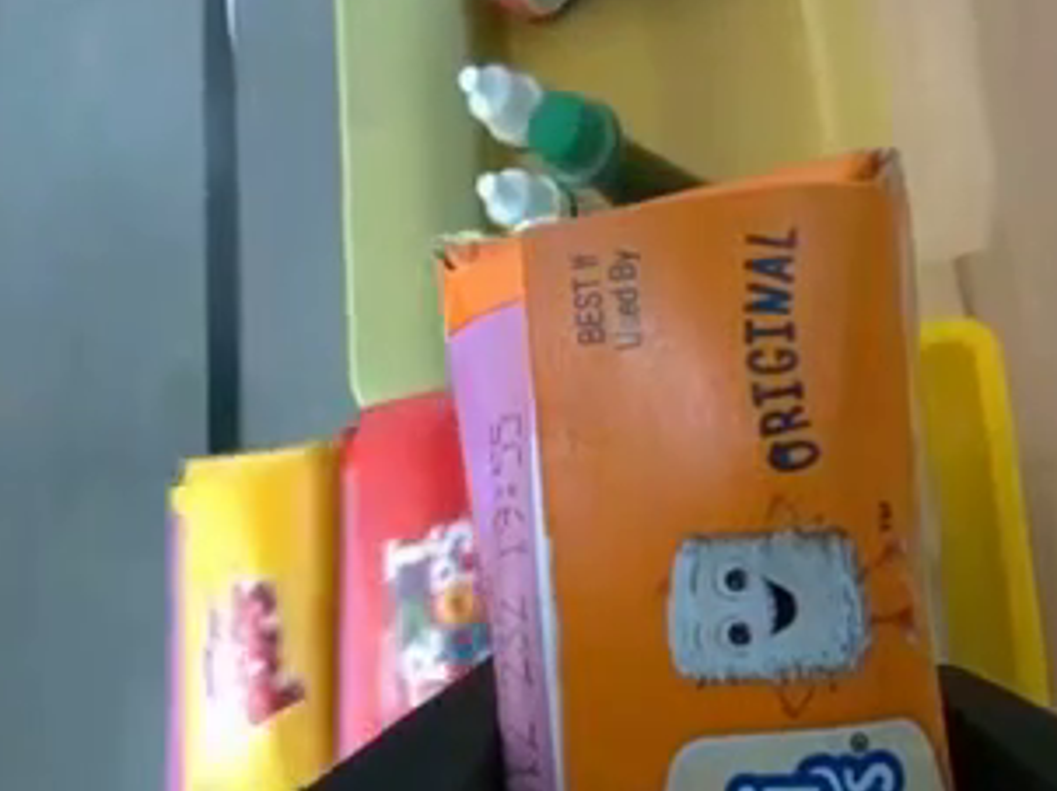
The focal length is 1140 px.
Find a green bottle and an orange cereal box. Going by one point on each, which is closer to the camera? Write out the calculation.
Green bottle: at (579, 141), depth ≈ 25.2 cm
Orange cereal box: at (677, 327), depth ≈ 8.3 cm
Comparison: 8.3 < 25.2
Answer: orange cereal box
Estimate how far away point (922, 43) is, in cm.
27.9
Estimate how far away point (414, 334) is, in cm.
28.6
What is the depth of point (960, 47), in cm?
27.3
